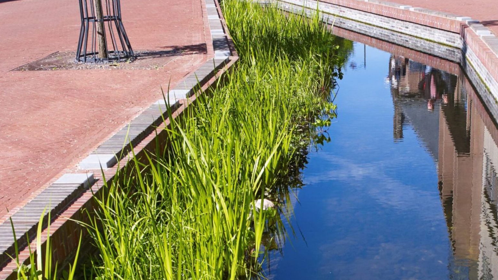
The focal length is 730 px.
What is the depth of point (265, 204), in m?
5.531
